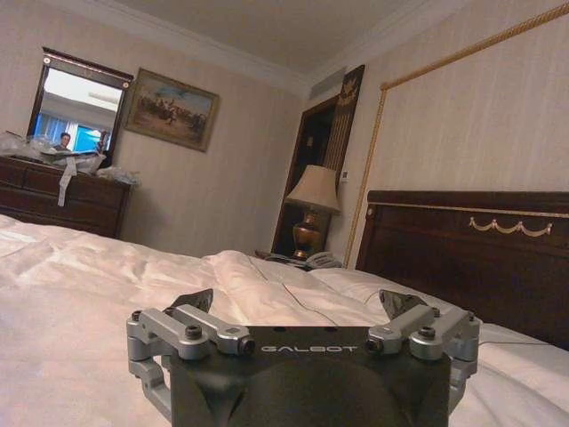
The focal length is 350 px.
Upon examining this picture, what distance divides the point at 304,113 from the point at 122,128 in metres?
1.922

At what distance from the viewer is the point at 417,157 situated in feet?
6.787

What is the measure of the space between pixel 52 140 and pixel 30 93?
17.98 inches

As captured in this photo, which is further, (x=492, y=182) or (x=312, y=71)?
(x=312, y=71)

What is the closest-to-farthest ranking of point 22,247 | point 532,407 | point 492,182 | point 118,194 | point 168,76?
point 532,407, point 22,247, point 492,182, point 118,194, point 168,76

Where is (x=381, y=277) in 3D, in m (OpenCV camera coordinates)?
(0.611, 0.366, 2.089)

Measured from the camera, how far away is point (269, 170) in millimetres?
3964

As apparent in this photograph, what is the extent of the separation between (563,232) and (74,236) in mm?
1887

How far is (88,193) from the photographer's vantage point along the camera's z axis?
2.879m

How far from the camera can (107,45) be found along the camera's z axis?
329.4 centimetres

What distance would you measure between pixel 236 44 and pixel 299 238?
2.234m

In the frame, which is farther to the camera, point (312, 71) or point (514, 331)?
point (312, 71)

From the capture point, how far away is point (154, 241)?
358.3 cm

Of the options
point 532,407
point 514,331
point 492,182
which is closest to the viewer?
point 532,407

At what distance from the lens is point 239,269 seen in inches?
54.17

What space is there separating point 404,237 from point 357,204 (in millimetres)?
658

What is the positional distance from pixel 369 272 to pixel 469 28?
4.928 feet

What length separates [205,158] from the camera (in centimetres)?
370.0

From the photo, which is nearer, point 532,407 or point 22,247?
point 532,407

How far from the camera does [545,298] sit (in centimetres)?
122.3

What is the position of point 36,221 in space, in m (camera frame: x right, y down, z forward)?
(-1.952, 0.040, 2.762)

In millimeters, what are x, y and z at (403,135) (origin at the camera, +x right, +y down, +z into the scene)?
(793, -519, 2239)

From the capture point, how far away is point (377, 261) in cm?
214.8
